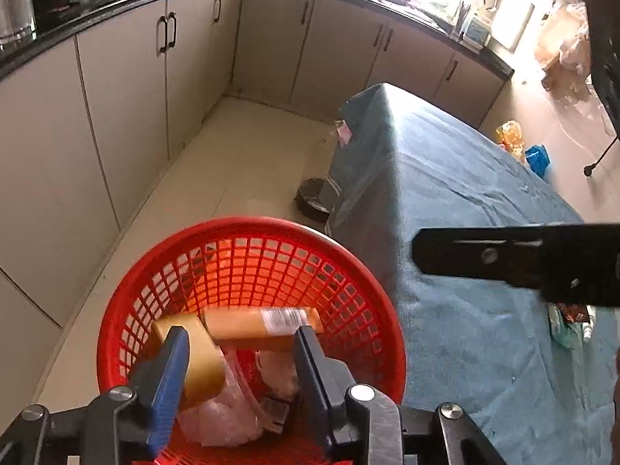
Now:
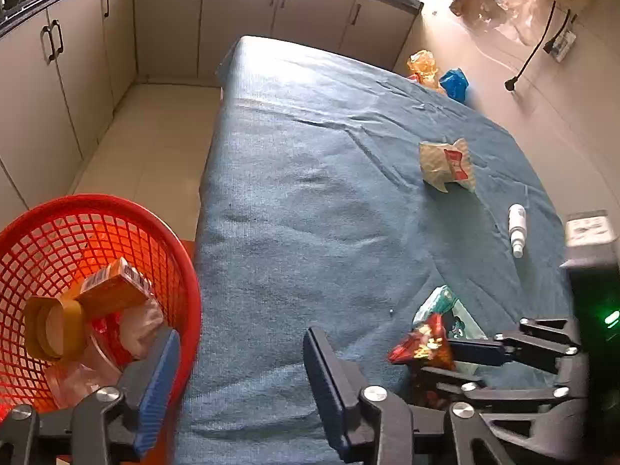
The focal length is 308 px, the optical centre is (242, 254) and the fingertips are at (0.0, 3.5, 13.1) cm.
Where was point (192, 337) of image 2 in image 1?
[399, 388]
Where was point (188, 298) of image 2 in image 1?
[392, 349]
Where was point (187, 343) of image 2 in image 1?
[395, 393]
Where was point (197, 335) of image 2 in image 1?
[403, 387]
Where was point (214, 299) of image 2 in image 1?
[412, 355]
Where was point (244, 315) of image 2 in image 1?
[431, 373]
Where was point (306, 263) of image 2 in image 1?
[468, 330]
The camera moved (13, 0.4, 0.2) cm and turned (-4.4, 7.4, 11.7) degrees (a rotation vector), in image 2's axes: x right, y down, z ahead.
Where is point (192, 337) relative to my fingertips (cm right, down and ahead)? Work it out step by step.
Same point in image 1: (399, 388)
Lens distortion: too large to triangulate
Estimated depth ≈ 19.0 cm
Right of the camera ≈ -3.2 cm
Down from the camera ≈ 5.3 cm
From the fingertips = (right, down, depth) - fingertips = (-3.2, 5.3, 19.0) - (0.0, 3.5, 13.1) = (-3.2, 1.8, 5.9) cm
Between the fingers? no
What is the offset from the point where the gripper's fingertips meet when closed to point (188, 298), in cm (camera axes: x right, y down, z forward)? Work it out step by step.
Same point in image 1: (392, 349)
Lens distortion: too large to triangulate
Estimated depth ≈ 20.3 cm
Right of the camera = (x - centre x) · depth / focal length = (188 - 242) · 20.3 / 308 = -3.6 cm
Down from the camera = (y - centre y) · depth / focal length = (298 - 254) · 20.3 / 308 = 2.9 cm
From the fingertips = (right, down, depth) - fingertips = (-3.6, 2.9, 20.3) - (0.0, 3.5, 13.1) = (-3.6, -0.6, 7.2) cm
Between the fingers? no
